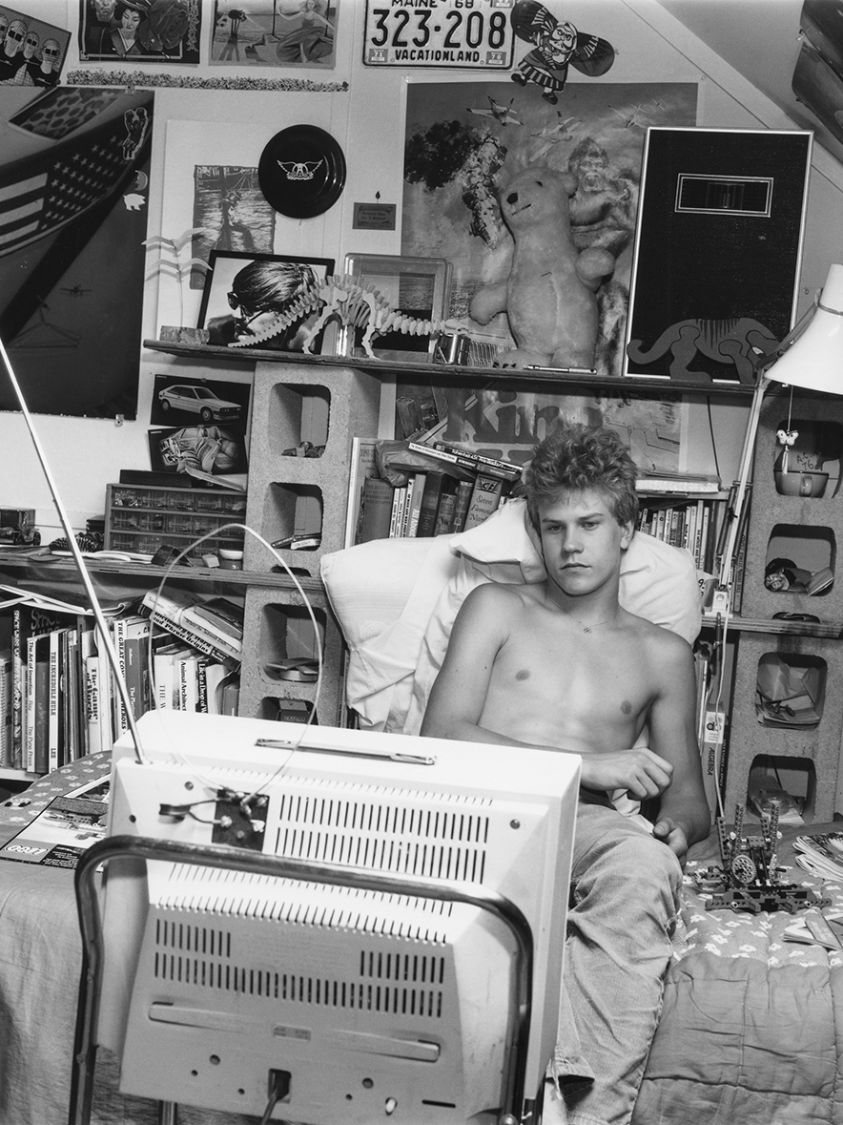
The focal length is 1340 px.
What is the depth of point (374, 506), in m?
2.97
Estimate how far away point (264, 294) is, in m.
3.07
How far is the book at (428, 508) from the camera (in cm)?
297.1
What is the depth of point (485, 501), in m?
2.95
